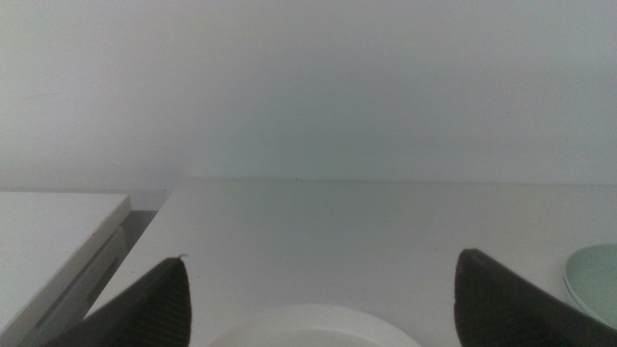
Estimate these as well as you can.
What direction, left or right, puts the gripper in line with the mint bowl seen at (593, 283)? Right
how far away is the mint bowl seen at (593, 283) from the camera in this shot 430mm
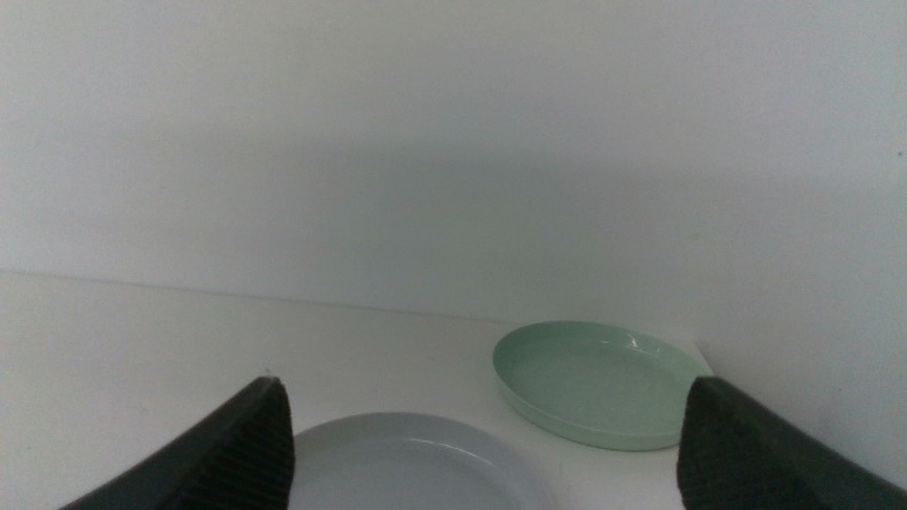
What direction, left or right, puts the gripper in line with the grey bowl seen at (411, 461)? Left
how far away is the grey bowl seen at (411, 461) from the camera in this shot 433mm
